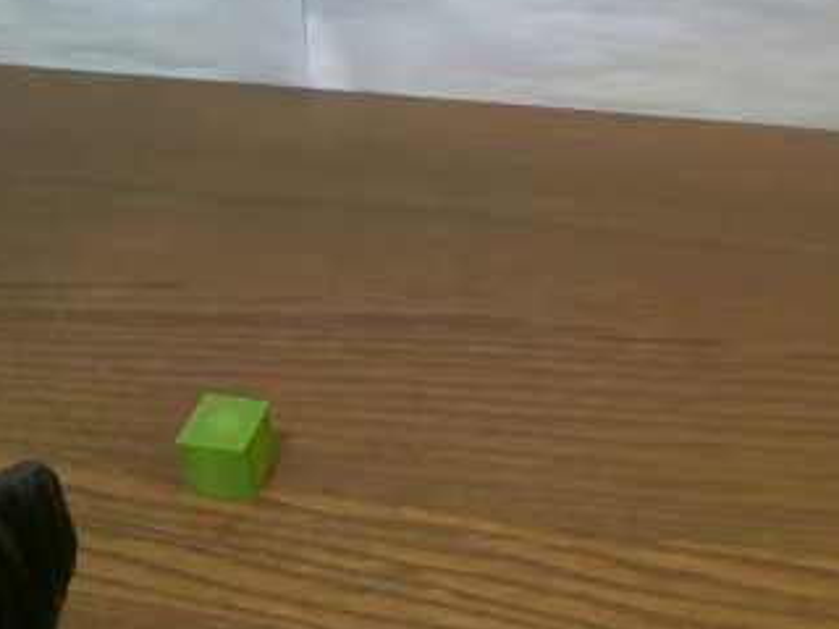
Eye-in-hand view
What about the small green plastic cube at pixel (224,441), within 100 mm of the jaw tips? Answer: No
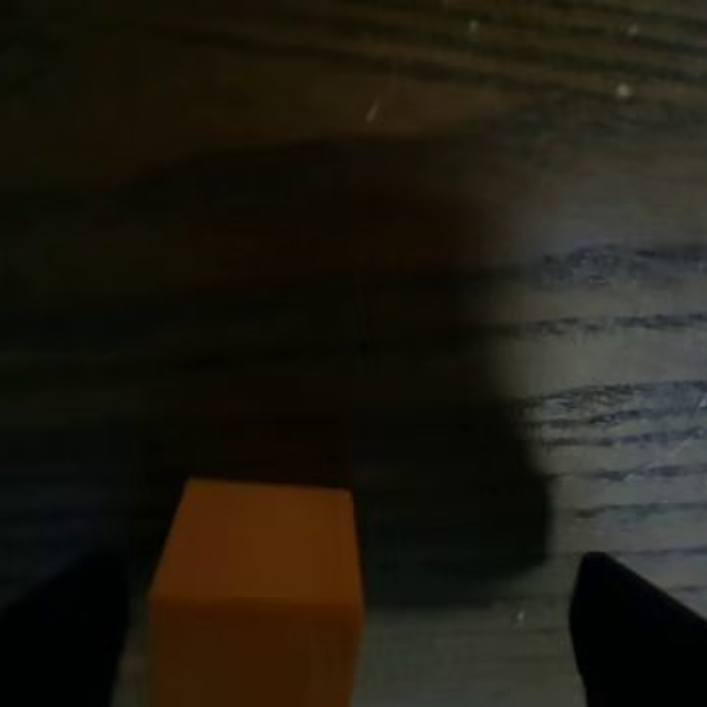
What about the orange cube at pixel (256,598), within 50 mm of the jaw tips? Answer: Yes
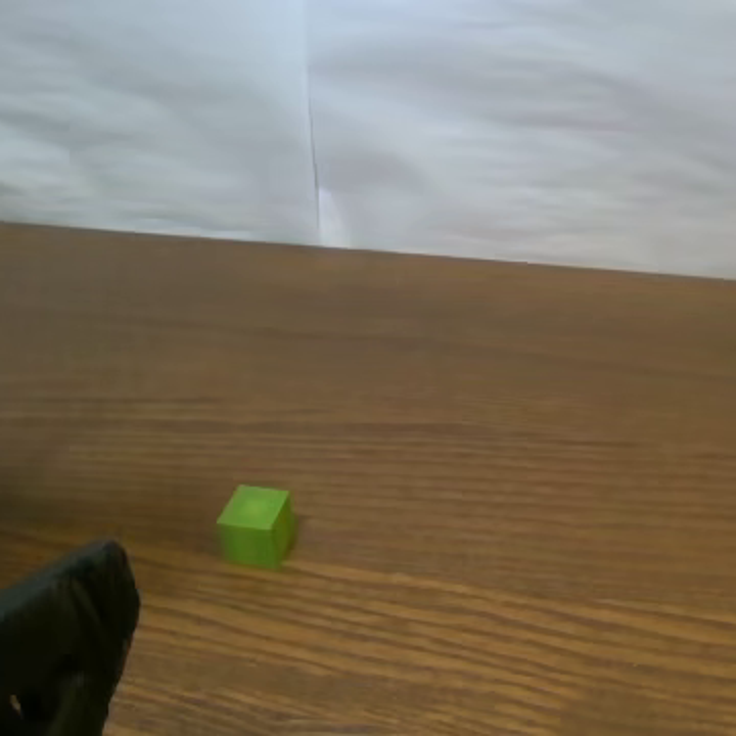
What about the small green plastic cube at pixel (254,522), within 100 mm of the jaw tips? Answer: No
